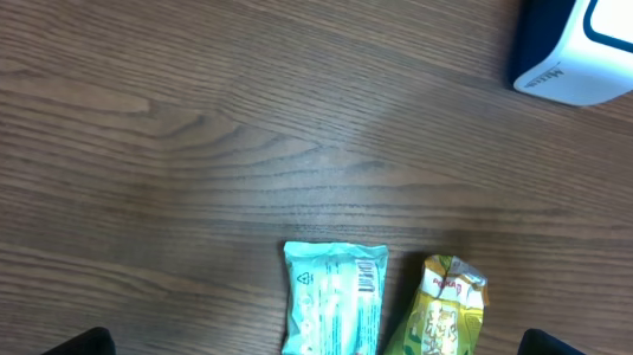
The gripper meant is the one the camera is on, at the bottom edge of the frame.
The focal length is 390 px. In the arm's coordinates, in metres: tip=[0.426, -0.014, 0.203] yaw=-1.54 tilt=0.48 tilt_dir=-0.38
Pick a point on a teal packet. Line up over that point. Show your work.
Teal packet: at (336, 270)
Spot straight below the gripper: (255, 253)
Offset right in the picture ≈ 0.060 m
Offset up in the picture ≈ -0.011 m
Picture right, in the arm's axes = (cos(yaw), sin(yaw)) = (cos(-1.54), sin(-1.54)) = (0.031, -1.000)
Picture up, in the arm's axes = (-sin(yaw), cos(yaw)) = (1.000, 0.031)
Move = offset right × picture right + offset up × picture up = 0.060 × (0.031, -1.000) + (-0.011) × (1.000, 0.031) = (-0.009, -0.060) m
New position = tip + move = (0.426, -0.014) + (-0.009, -0.060) = (0.417, -0.074) m
Length of the move = √((-0.009)² + (-0.060)²) = 0.061 m
Lined up to begin with (within 0.02 m)? 0.061 ≥ 0.02, so no
